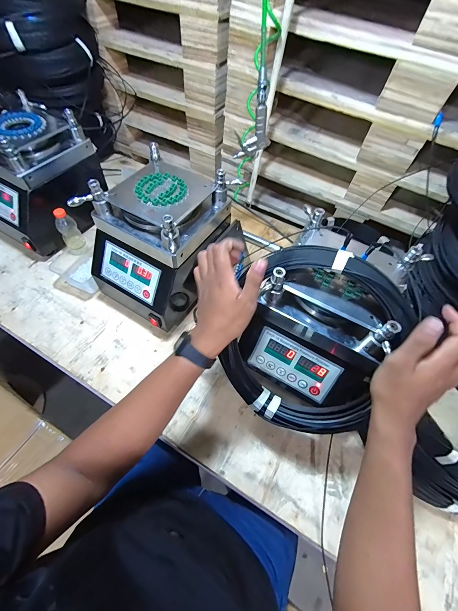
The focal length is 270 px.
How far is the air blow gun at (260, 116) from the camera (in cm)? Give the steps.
Opposite edges: (264, 66), (236, 158)
True size ≈ 22.2 cm
Size in pixels = √((264 − 236)² + (158 − 66)²) = 96 px
Distance from the camera = focal length × true size / size in pixels = 270 × 22.2 / 96 = 62.4 cm
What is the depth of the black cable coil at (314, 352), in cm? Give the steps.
Opposite edges: (359, 257), (276, 424)
True size ≈ 30.6 cm
Size in pixels = √((359 − 276)² + (424 − 257)²) = 186 px
Distance from the camera = focal length × true size / size in pixels = 270 × 30.6 / 186 = 44.4 cm
